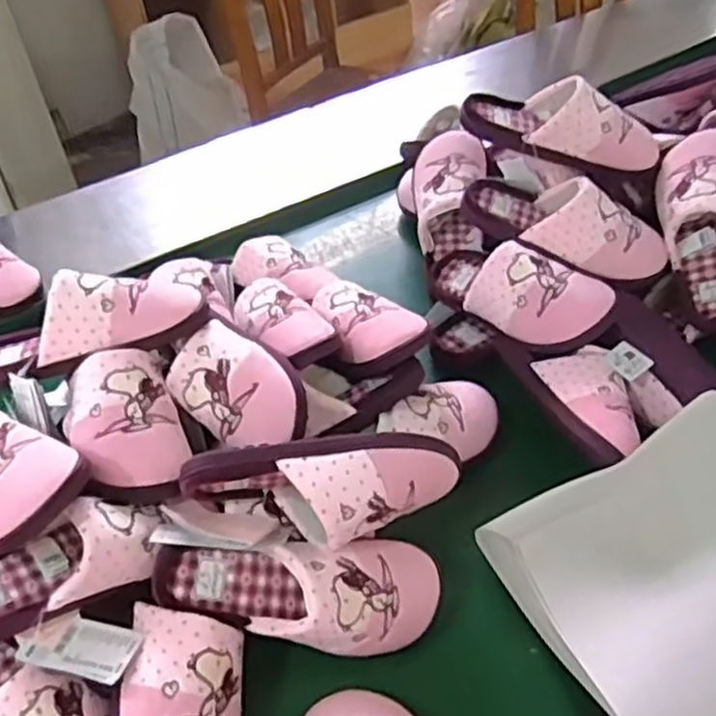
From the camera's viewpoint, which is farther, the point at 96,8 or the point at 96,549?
the point at 96,8

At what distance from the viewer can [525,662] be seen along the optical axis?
655mm

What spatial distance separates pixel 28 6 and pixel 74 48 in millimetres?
207

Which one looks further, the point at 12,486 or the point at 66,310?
the point at 66,310

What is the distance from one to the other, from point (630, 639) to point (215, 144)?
3.350 ft

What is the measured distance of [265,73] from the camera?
6.408 ft

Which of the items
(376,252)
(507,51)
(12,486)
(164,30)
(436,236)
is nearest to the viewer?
(12,486)

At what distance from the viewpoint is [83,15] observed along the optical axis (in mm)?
2494

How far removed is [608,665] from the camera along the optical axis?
25.15 inches

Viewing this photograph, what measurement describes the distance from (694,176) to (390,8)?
2.052m

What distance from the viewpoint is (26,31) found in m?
2.456

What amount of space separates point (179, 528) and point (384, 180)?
69.2 centimetres

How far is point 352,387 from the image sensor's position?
2.611 feet

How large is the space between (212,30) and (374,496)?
6.682 feet

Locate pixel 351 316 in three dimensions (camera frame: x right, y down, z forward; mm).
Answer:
(-7, -45, 798)

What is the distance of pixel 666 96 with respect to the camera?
1214 millimetres

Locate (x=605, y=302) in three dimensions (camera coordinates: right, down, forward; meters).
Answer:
(0.257, -0.058, 0.772)

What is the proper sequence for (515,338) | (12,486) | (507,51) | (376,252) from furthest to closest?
(507,51) → (376,252) → (515,338) → (12,486)

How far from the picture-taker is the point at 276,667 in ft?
2.129

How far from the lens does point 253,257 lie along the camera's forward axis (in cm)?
93.0

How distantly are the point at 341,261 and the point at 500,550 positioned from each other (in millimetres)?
538

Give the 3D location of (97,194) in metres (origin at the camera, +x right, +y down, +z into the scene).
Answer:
(-0.414, -0.261, 1.183)

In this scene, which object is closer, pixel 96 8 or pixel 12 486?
pixel 12 486
